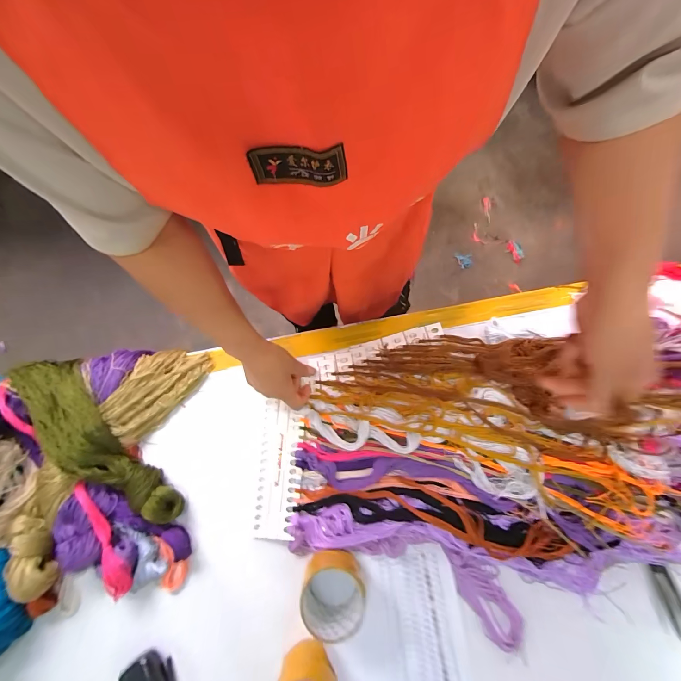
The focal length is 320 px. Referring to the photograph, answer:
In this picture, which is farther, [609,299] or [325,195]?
[609,299]

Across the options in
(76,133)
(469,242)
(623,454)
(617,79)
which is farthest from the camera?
(469,242)

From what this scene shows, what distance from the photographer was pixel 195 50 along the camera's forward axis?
5.83 inches

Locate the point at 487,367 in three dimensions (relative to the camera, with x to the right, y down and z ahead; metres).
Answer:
(0.242, 0.045, 0.527)

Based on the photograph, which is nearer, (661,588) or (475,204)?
(661,588)

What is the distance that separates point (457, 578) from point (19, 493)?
0.687 m

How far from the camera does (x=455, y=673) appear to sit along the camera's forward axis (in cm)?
45.0

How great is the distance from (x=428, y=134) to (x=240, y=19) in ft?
0.382

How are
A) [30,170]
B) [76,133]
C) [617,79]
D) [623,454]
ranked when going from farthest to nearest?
[623,454] > [617,79] > [30,170] > [76,133]

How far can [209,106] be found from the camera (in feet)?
0.556

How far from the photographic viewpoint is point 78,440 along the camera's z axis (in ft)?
1.571

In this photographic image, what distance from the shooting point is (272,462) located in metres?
0.522

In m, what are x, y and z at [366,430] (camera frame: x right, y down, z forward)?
(0.041, 0.143, 0.510)

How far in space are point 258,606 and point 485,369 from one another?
0.500 m

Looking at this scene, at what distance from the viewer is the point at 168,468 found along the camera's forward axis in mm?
529

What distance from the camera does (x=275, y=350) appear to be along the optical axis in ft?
1.554

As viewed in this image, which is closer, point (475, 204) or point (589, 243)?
point (589, 243)

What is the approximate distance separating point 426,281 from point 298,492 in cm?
106.7

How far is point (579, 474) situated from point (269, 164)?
55.2 centimetres

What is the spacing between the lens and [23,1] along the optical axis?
5.21 inches

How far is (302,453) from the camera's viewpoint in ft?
1.702

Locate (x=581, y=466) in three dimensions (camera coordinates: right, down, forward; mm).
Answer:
(348, 182, 462)

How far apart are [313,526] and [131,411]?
347 mm
